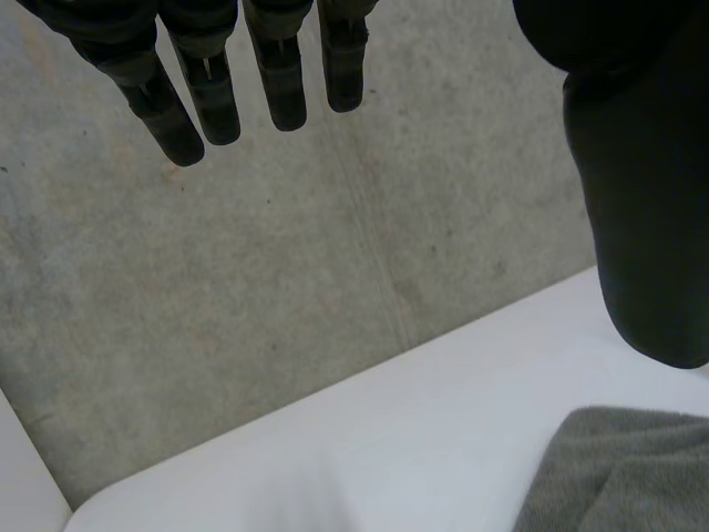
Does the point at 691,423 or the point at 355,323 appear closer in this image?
the point at 691,423

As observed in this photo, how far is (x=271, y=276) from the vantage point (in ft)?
2.204

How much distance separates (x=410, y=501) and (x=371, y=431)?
141 mm

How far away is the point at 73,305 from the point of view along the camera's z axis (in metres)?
0.604

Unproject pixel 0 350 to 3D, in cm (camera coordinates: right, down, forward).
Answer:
(-48.5, 11.1, 58.8)

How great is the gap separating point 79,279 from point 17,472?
0.256m

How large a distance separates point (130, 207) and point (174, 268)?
0.339ft

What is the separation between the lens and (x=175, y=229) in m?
0.625

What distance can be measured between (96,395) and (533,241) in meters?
0.758

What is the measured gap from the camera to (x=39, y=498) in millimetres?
572

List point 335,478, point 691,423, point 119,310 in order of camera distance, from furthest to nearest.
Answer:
point 119,310
point 335,478
point 691,423

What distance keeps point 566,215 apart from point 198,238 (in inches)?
25.49

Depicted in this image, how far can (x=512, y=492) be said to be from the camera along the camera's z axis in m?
0.387

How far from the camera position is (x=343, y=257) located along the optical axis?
27.51 inches

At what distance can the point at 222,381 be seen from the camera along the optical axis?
2.207ft

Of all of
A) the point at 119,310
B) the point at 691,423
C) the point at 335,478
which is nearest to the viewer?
the point at 691,423

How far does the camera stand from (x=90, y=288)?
0.607 m

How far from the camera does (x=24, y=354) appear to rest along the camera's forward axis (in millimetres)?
596

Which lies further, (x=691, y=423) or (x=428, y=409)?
(x=428, y=409)

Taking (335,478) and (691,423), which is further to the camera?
(335,478)

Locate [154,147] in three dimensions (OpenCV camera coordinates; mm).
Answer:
(-281, -170, 604)

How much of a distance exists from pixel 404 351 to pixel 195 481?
0.374 m

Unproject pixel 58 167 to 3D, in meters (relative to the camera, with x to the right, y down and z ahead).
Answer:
(-0.398, -0.136, 0.576)
